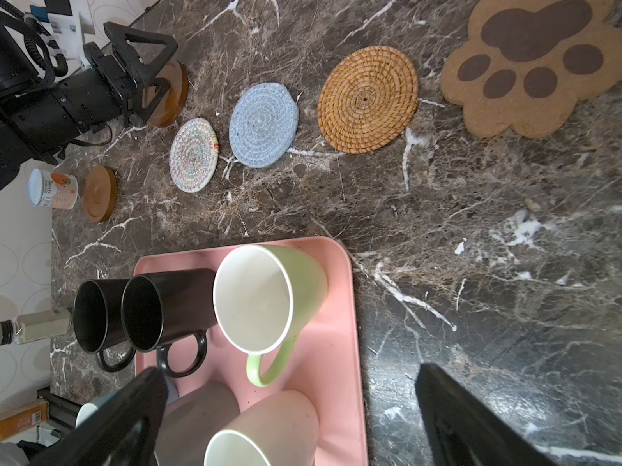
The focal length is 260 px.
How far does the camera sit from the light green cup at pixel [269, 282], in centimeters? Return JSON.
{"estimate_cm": 27.5}

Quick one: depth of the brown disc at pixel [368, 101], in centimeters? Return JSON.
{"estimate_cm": 27.7}

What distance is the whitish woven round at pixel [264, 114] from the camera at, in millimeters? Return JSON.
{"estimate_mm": 340}

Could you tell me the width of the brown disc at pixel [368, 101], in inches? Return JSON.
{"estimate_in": 4.1}

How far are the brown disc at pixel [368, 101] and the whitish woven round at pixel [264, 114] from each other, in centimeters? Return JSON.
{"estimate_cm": 13.3}

